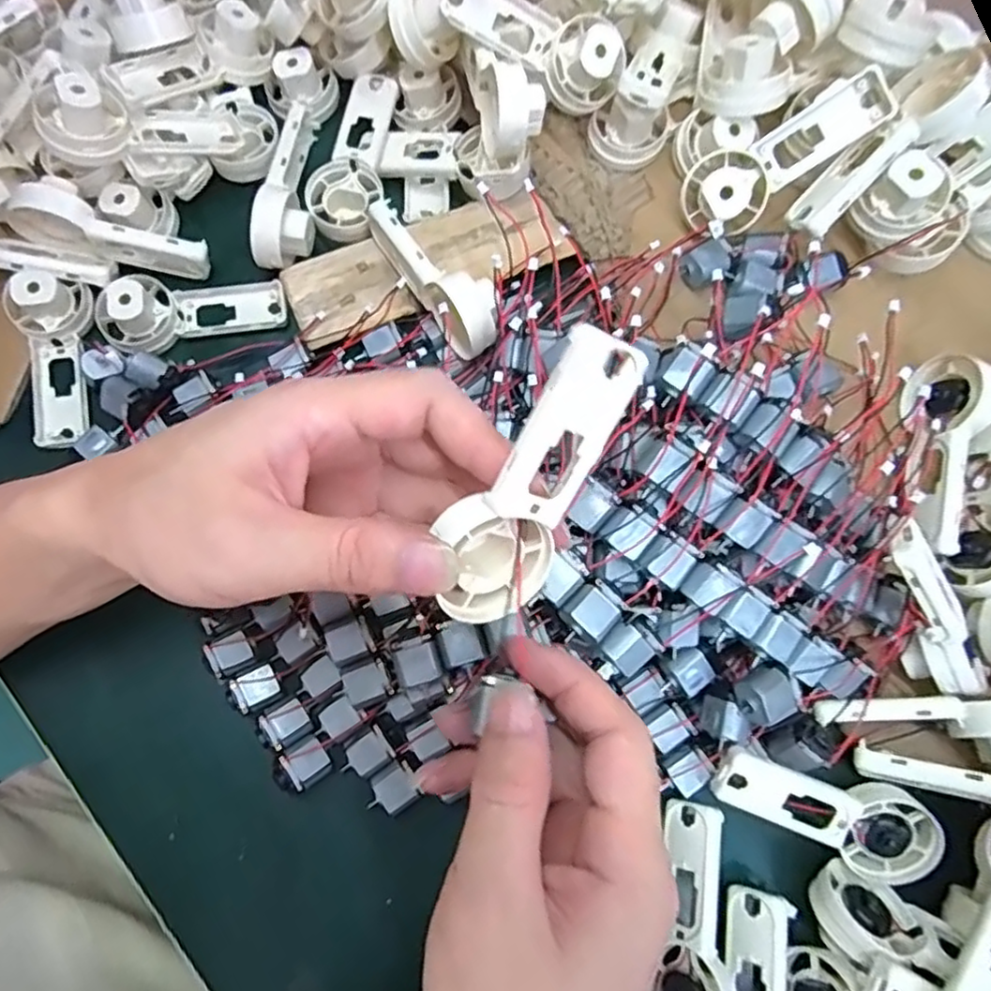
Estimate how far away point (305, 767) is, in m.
0.288
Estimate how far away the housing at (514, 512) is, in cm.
19.7
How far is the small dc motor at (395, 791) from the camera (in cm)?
29.9
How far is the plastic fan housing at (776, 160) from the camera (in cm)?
31.4
